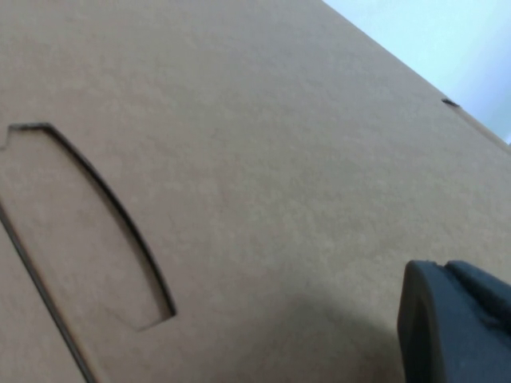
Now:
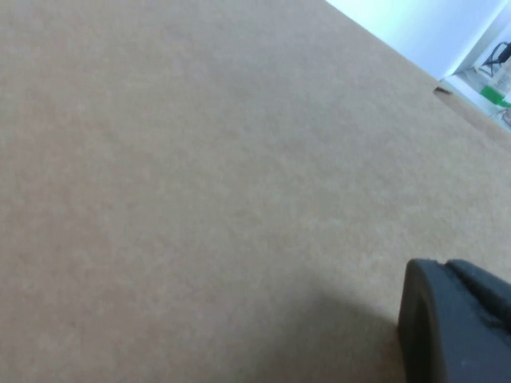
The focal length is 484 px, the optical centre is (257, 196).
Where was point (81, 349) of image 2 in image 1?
out of view
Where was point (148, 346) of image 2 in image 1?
out of view
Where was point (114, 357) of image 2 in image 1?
out of view
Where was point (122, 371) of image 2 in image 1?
out of view
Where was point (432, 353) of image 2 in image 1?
on the gripper
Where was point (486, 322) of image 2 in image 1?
on the gripper
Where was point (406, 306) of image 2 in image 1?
on the gripper
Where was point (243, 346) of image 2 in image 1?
out of view
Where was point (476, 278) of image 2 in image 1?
on the gripper
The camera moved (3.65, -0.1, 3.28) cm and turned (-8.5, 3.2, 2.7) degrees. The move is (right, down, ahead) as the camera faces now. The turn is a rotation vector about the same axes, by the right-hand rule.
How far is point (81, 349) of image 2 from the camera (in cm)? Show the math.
Same point in image 1: out of view, so can't triangulate
Depth by eye ≈ 9.9 cm
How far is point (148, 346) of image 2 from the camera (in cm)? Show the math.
Same point in image 1: out of view, so can't triangulate
Depth by eye ≈ 10.3 cm
